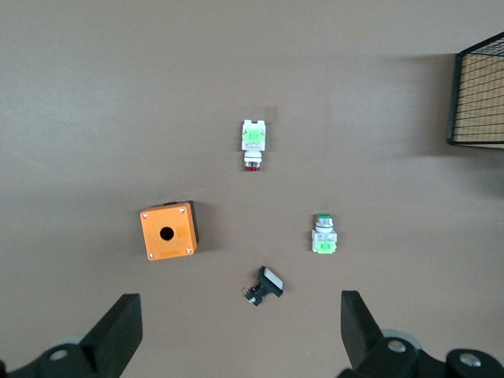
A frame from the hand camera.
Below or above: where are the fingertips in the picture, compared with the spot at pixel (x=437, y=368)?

above

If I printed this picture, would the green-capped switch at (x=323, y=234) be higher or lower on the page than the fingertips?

higher

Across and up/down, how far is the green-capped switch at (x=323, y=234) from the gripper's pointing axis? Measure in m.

right by 0.108 m and down by 0.076 m

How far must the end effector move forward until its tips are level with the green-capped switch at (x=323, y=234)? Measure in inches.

~15.6 in

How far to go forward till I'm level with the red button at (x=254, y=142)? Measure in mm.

~393 mm

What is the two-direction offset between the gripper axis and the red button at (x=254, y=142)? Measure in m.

left by 0.007 m and up by 0.076 m

